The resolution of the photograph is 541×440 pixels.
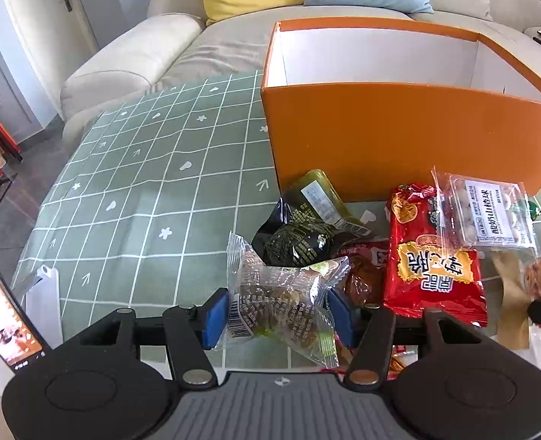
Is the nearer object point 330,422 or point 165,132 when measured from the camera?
point 330,422

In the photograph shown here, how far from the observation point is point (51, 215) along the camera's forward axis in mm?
329

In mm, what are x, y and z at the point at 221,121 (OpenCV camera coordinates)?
(-68, -136, 374)

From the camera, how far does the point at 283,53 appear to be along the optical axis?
1.103 feet

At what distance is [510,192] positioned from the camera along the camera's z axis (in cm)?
18.4

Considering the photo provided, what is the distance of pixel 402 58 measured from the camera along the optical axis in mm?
318

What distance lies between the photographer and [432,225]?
18.9 centimetres

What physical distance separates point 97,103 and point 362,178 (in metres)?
0.70

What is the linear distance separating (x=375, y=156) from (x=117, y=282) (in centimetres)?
25.7

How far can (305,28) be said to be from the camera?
0.30 metres

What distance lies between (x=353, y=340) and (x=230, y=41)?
0.71 meters

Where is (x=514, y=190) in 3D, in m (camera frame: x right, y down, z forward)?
(0.221, -0.029, 0.186)

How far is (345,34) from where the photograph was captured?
30.4 centimetres

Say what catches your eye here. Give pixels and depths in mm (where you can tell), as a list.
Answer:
- open orange box (394, 140): 192 mm
- red packet (432, 266): 172 mm
- clear-wrapped dark pastry packet (280, 296)
- black-green packet (299, 235): 207 mm
- green checked tablecloth (147, 186): 317 mm

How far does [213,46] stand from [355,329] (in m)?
0.71

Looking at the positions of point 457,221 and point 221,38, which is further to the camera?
point 221,38

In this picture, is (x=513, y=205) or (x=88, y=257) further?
(x=88, y=257)

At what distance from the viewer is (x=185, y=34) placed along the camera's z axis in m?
0.78
